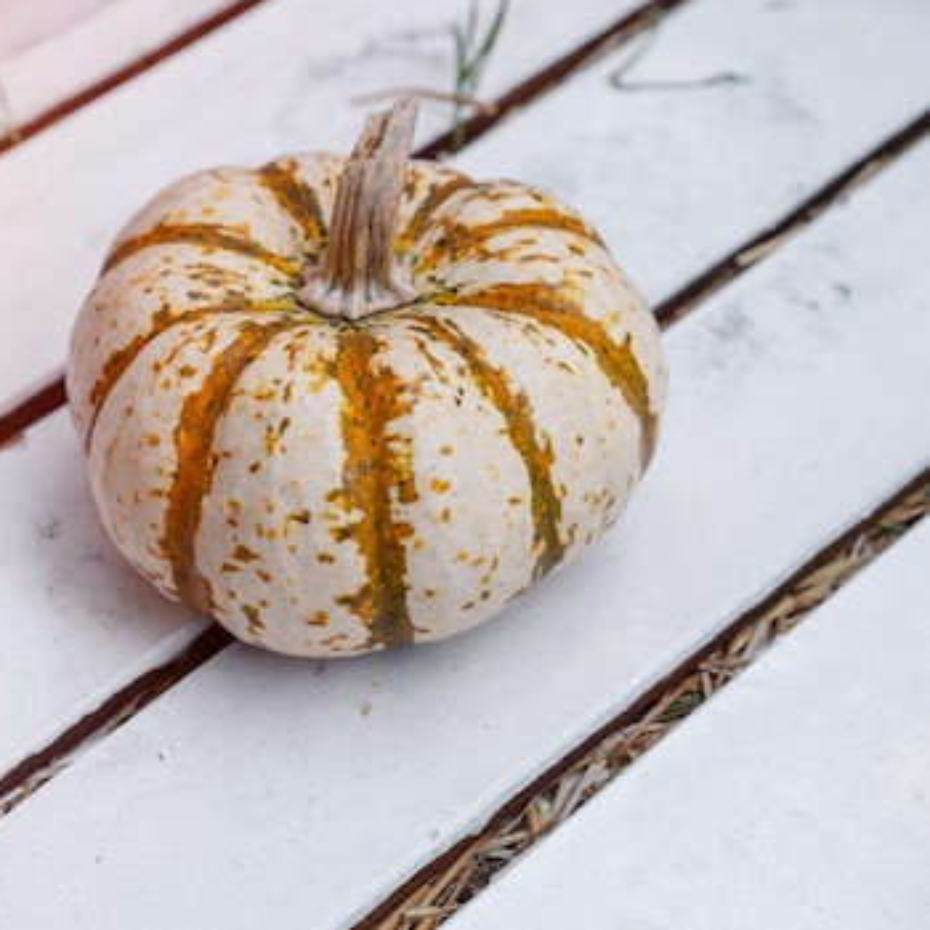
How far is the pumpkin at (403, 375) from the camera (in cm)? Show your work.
Edge pixels: (65, 375), (667, 375)
Actual size ≈ 9.2 cm
Apparent size = 667 − 65 = 602 px
Focal length ≈ 3410 px
Depth = focal length × actual size ÷ apparent size = 3410 × 9.2 ÷ 602 = 52.1 cm
